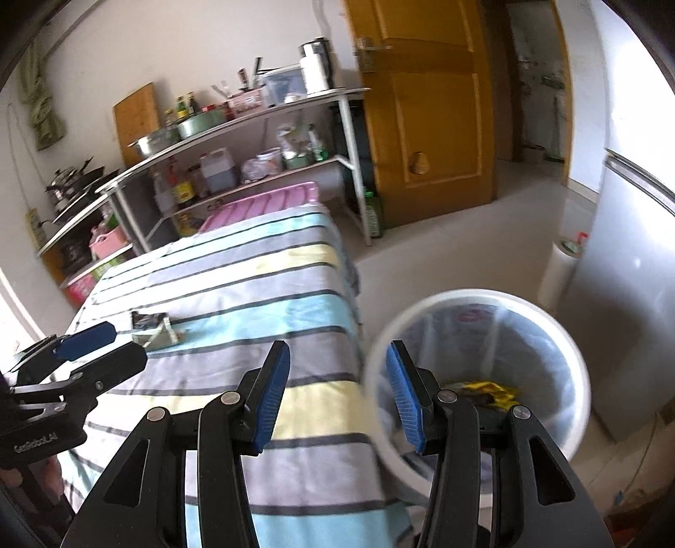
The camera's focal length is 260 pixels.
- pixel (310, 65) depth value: 67.7 centimeters
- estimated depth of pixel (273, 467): 14.2 centimeters
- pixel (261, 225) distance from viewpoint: 43.3 centimeters
